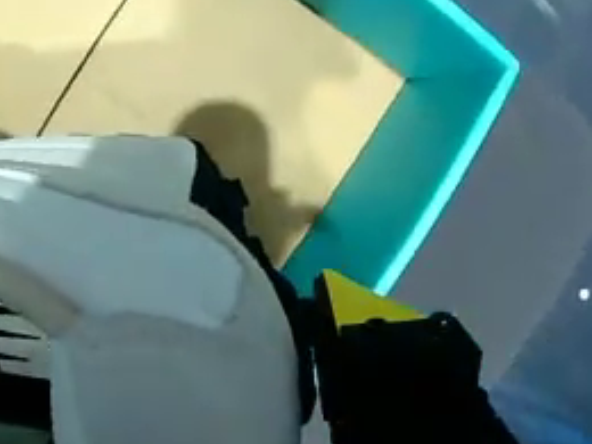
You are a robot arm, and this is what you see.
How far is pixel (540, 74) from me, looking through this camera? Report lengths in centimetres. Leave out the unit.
39.4
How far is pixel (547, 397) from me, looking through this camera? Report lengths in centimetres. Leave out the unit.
49.9
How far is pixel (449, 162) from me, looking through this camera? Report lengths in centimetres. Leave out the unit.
24.3
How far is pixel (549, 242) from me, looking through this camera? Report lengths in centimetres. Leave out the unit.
43.9
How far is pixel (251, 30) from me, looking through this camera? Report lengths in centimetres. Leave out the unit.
32.8
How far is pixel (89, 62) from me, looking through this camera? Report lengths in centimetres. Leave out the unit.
31.2
